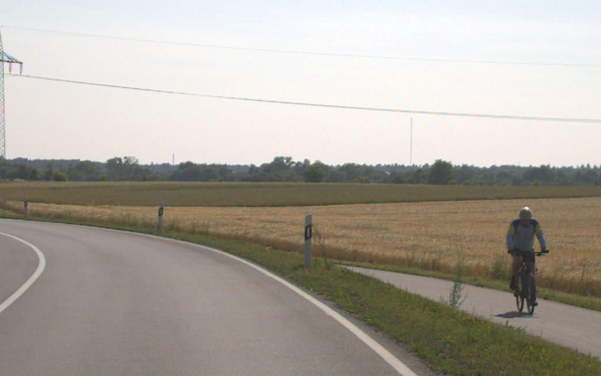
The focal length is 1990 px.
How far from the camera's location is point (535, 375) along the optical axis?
623 inches

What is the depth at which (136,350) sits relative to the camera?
18.7m

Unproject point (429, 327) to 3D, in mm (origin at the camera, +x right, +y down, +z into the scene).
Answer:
(1360, 1465, 20996)

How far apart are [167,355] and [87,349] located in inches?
39.9

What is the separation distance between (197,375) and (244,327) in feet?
16.8

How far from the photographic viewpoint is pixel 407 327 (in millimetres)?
20884

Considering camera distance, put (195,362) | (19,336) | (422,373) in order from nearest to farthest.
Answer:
(422,373), (195,362), (19,336)

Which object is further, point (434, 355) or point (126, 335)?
point (126, 335)

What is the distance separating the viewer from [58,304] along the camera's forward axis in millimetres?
25349

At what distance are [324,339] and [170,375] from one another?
13.1 ft

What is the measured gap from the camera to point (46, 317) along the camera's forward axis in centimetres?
2297

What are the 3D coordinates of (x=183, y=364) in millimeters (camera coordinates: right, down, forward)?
(-1022, 1525, 17309)

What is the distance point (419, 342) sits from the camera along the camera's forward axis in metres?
19.5

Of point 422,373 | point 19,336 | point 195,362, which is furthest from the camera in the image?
point 19,336

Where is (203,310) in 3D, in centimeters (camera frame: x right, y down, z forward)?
(-119, 149, 2437)

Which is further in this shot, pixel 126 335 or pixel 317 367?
pixel 126 335

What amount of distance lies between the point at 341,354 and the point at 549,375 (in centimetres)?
278

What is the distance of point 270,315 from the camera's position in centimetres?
2312

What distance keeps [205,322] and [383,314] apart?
2.27 m

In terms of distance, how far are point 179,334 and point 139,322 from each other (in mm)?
1856

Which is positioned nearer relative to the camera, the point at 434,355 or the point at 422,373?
the point at 422,373

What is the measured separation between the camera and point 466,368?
647 inches

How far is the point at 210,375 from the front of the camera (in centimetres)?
1622
